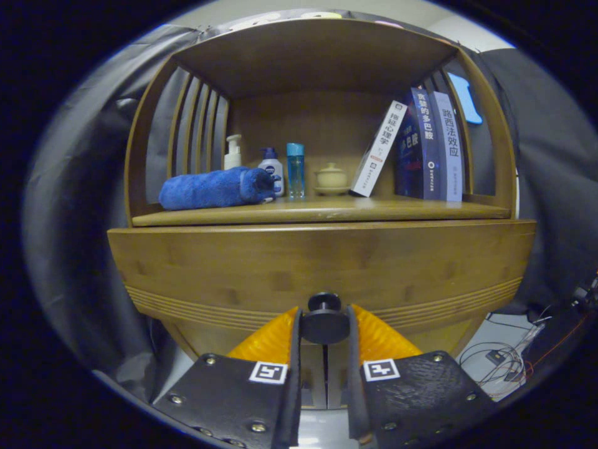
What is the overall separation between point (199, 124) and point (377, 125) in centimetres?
45.8

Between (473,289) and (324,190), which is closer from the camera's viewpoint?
(473,289)

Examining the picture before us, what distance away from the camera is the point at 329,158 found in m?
0.511

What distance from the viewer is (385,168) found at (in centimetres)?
49.1

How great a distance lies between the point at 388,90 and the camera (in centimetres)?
42.3

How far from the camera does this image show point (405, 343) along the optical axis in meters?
0.082

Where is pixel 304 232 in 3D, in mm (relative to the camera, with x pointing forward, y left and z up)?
(166, -4, -8)

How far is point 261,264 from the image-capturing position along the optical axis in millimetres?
175

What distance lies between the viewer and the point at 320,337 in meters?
0.120

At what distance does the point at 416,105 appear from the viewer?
0.274 metres

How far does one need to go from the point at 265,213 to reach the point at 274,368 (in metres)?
0.138

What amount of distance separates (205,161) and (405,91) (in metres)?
0.583

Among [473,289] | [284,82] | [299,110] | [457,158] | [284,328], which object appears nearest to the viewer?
[284,328]

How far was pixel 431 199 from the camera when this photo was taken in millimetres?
305

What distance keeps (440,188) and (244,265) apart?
1.116 feet

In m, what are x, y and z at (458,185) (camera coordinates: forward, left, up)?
(0.267, -0.271, 0.082)

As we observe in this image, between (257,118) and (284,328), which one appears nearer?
(284,328)

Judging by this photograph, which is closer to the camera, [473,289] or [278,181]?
[473,289]

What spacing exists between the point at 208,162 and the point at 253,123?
0.192m

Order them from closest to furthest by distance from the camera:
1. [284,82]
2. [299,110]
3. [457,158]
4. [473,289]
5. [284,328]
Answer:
[284,328] → [473,289] → [457,158] → [284,82] → [299,110]

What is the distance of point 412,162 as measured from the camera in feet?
1.119

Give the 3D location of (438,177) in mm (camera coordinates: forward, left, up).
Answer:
(291, -242, 100)

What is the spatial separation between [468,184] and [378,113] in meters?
0.361
